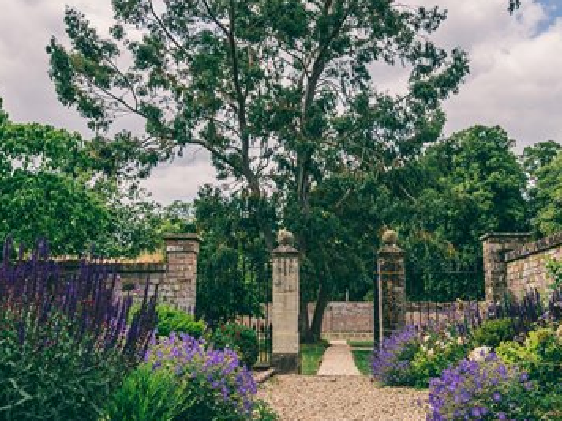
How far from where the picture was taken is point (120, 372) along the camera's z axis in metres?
4.99

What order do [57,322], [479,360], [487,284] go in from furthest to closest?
[487,284]
[479,360]
[57,322]

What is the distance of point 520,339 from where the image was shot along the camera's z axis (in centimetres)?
762

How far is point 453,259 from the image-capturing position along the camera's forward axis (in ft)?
61.8

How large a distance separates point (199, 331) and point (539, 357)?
18.5 ft

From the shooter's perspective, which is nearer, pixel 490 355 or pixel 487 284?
pixel 490 355

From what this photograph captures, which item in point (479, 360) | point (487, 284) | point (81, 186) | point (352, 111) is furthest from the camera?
point (352, 111)

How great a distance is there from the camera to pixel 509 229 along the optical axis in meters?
31.9

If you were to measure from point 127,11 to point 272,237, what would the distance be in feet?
22.3

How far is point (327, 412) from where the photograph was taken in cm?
747

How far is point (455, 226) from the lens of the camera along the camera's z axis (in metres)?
31.5

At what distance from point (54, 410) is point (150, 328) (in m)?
1.70

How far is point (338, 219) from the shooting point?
18266mm

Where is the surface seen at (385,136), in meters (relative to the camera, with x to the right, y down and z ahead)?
(2.64, -1.86, 18.23)

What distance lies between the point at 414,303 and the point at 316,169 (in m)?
4.35

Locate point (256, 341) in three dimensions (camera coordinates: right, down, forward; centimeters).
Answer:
(-35, 203, 1192)

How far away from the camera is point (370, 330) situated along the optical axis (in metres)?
28.9

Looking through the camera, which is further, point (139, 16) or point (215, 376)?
point (139, 16)

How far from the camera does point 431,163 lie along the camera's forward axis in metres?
18.8

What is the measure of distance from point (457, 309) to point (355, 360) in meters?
4.42

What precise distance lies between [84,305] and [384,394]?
4867mm

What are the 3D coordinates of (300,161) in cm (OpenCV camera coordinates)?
(50, -120, 1786)

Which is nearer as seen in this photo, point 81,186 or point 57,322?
point 57,322
